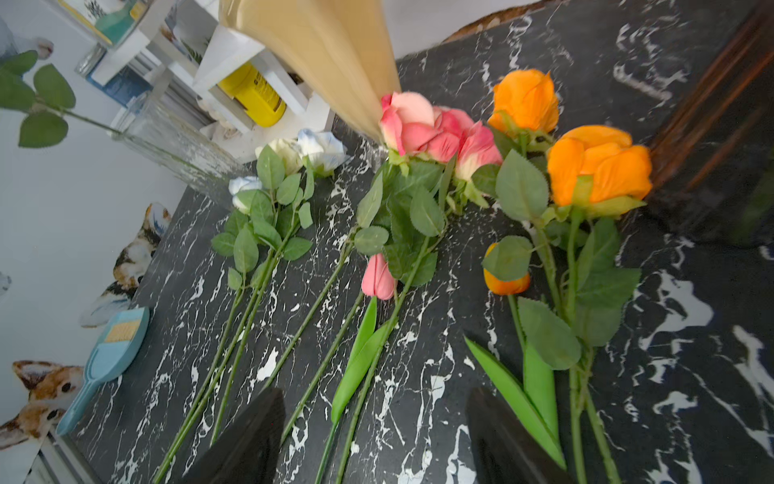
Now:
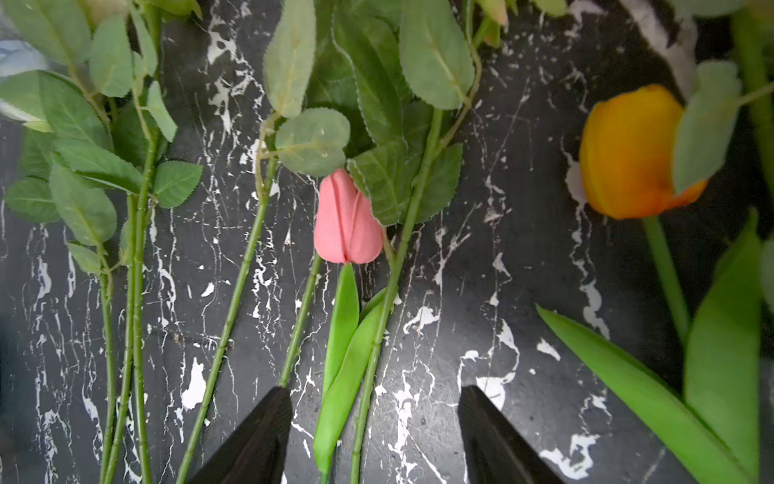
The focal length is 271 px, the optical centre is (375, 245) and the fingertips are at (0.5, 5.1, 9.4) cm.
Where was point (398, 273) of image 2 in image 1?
[399, 308]
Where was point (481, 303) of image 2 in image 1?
[439, 333]
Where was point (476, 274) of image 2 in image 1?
[439, 317]
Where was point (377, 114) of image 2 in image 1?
[398, 233]
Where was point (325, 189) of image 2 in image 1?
[371, 259]
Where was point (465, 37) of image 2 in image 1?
[441, 210]
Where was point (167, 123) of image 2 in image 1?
[306, 220]
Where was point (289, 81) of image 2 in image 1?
[367, 214]
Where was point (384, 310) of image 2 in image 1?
[388, 328]
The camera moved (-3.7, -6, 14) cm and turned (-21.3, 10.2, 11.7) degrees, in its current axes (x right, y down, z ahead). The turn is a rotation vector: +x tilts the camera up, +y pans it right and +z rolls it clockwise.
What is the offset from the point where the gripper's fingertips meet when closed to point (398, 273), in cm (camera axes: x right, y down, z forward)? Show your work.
Same point in image 1: (399, 308)
Lens distortion: small, but non-square pixels can throw off triangulation
Depth ≈ 14.4 cm
Right of the camera = (x - centre x) * depth / focal length = (398 - 375) * 14.4 / 271 = 1.2 cm
Down from the camera = (y - centre y) * depth / focal length = (273 - 245) * 14.4 / 271 = 1.5 cm
From the fingertips = (right, down, depth) - fingertips = (1.2, 1.5, 14.4) - (0.5, 5.1, 9.4) = (0.7, -3.6, 5.0) cm
Between the fingers? no
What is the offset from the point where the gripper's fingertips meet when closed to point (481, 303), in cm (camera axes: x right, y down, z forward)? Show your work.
Same point in image 1: (439, 333)
Lens distortion: small
Corrected for the turn = (439, 333) rotated by (21.3, -10.2, -11.7) degrees = (393, 220)
Parallax in x = 393 - 481 = -88 px
Pixels from centre = 393 - 375 = 18 px
Depth = (focal length * move right - pixels from centre * move ahead) / parallax = (271 * (-3.7) - 18 * 14) / (-88) = (-1002.7 - 252) / (-88) = -1254.7 / (-88) = 14.3 cm
Right of the camera ≈ 5.5 cm
Down from the camera ≈ 2.9 cm
From the fingertips = (right, down, depth) - fingertips = (5.5, 2.9, 14.3) - (0.5, 5.1, 9.4) = (5.0, -2.2, 4.9) cm
Between the fingers? no
